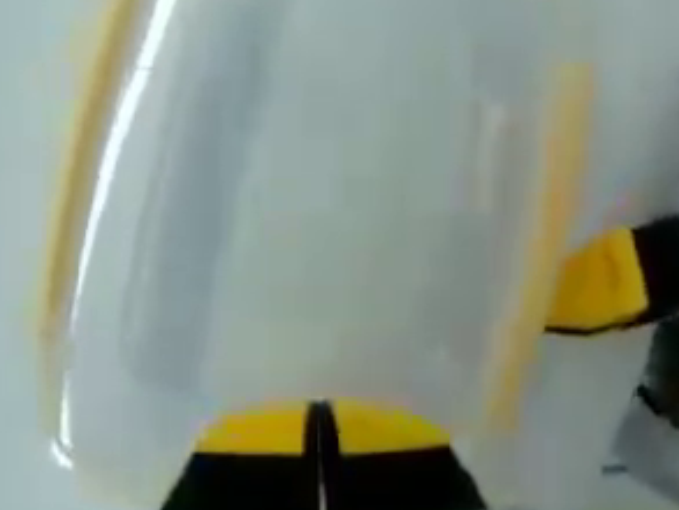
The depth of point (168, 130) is nineteen centimetres.
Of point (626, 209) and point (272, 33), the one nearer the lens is point (272, 33).
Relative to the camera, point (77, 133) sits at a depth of eighteen centimetres.
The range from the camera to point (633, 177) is twenty-two centimetres.
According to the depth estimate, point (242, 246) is twenty centimetres from the camera.
